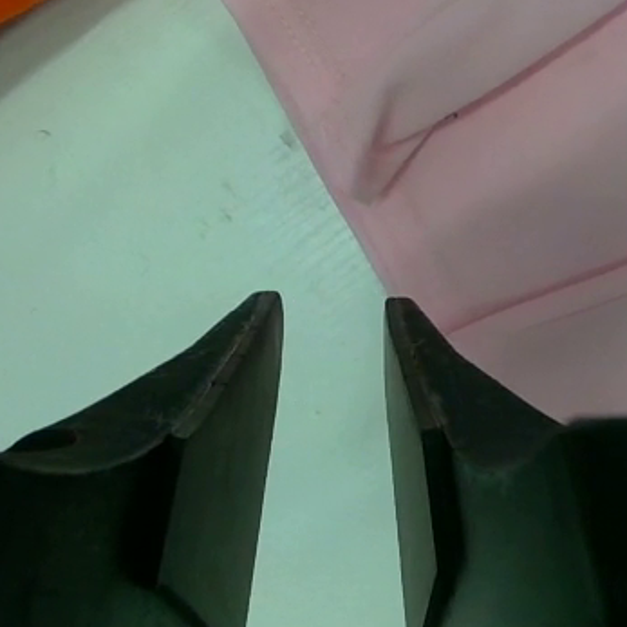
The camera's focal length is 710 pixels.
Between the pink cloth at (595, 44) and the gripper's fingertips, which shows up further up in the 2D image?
In the 2D image, the pink cloth at (595, 44) appears further up.
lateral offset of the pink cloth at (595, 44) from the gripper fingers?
Roughly 80 mm to the right.
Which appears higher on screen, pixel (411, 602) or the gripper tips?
In the photo, the gripper tips appear higher than pixel (411, 602).
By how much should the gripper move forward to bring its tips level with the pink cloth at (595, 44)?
Roughly 105 mm ahead of the tips.
